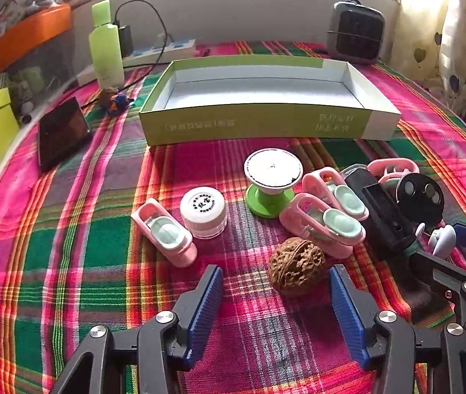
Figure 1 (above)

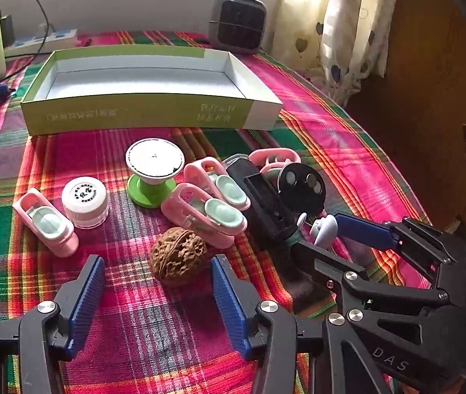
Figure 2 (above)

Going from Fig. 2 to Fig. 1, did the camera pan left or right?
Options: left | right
left
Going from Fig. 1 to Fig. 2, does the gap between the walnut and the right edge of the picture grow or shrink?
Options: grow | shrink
grow
